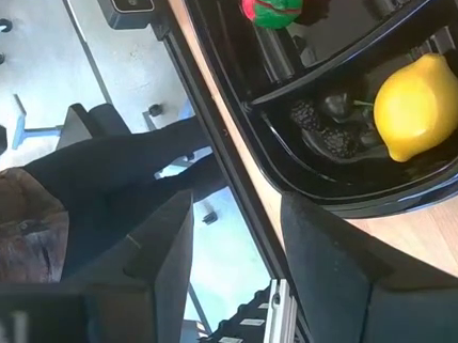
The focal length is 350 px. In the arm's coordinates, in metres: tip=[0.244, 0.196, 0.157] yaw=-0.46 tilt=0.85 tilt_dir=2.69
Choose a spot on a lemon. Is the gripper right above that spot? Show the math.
Lemon: at (420, 97)
Spot straight below the gripper: (405, 131)
Gap right in the picture ~ 0.003 m
Gap up in the picture ~ 0.019 m
Picture right, in the arm's axes = (cos(yaw), sin(yaw)) = (cos(-0.46), sin(-0.46)) = (0.896, -0.444)
Picture up, in the arm's axes = (-sin(yaw), cos(yaw)) = (0.444, 0.896)
Move = gap right * picture right + gap up * picture up = 0.003 * (0.896, -0.444) + 0.019 * (0.444, 0.896) = (0.011, 0.016) m
Target = tip + move = (0.244, 0.196) + (0.011, 0.016) = (0.255, 0.212) m
Distance to move = sqrt(0.011**2 + 0.016**2) = 0.019 m
Lined up (within 0.02 m)? 0.019 < 0.02, so yes
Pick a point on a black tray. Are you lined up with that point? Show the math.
Black tray: at (422, 20)
Spot straight below the gripper: (405, 131)
Gap right in the picture ~ -0.008 m, after correcting for the viewing angle (in raw pixels, the point is right of the landing spot)
Gap up in the picture ~ 0.056 m
Picture right, in the arm's axes = (cos(yaw), sin(yaw)) = (cos(-0.46), sin(-0.46)) = (0.896, -0.444)
Picture up, in the arm's axes = (-sin(yaw), cos(yaw)) = (0.444, 0.896)
Move = gap right * picture right + gap up * picture up = -0.008 * (0.896, -0.444) + 0.056 * (0.444, 0.896) = (0.018, 0.054) m
Target = tip + move = (0.244, 0.196) + (0.018, 0.054) = (0.262, 0.250) m
Distance to move = sqrt(0.018**2 + 0.054**2) = 0.057 m
Lined up (within 0.02 m)? 0.057 >= 0.02, so no
